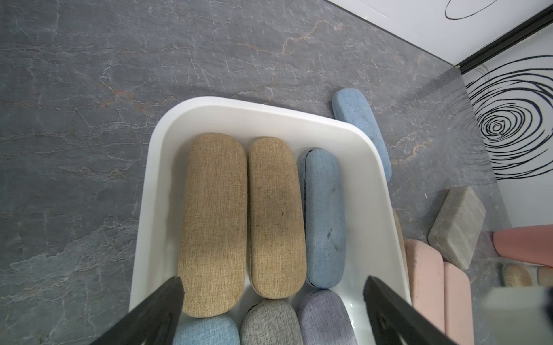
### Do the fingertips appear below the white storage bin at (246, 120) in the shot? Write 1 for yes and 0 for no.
1

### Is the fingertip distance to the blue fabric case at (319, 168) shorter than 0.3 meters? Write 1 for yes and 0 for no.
1

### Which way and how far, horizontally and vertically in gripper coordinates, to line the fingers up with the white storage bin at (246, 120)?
0.029 meters left; 0.045 meters up

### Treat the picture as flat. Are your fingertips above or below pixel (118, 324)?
above

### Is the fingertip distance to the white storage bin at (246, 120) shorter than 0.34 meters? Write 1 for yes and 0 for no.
1

